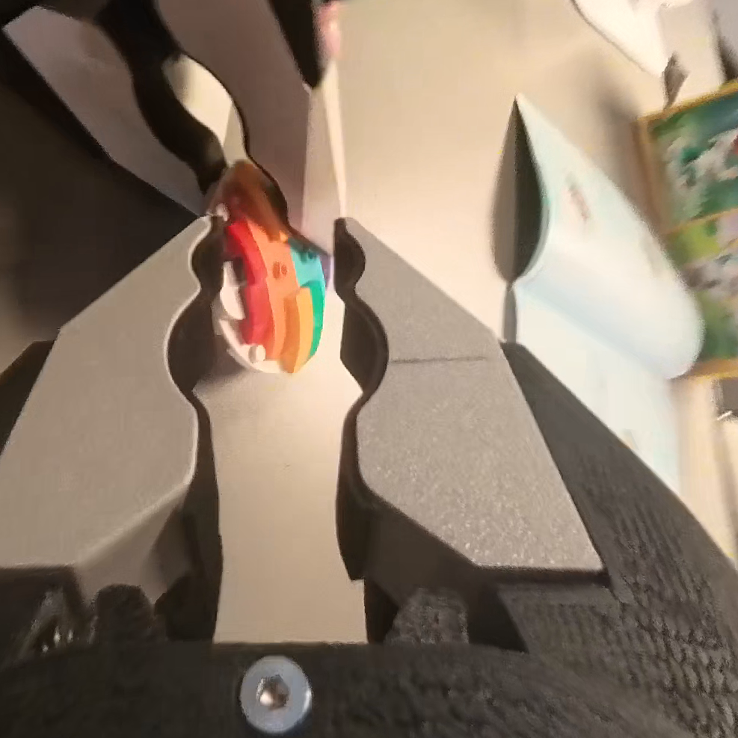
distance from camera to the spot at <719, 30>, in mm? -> Its depth is about 3513 mm.
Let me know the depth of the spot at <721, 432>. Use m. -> 0.481 m from the camera.
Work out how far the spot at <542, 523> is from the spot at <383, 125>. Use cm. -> Roughly 21.3 cm in a straight line.
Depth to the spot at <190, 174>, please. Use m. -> The camera is 0.150 m from the spot at <190, 174>.
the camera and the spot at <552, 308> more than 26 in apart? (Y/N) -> N
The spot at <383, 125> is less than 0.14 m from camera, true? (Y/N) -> N
